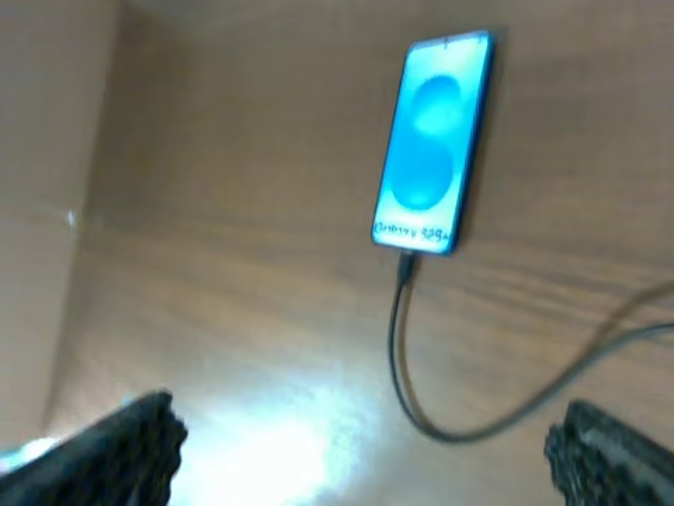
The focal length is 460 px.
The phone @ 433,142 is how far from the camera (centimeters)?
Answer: 33.5
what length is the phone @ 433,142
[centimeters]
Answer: 16.2
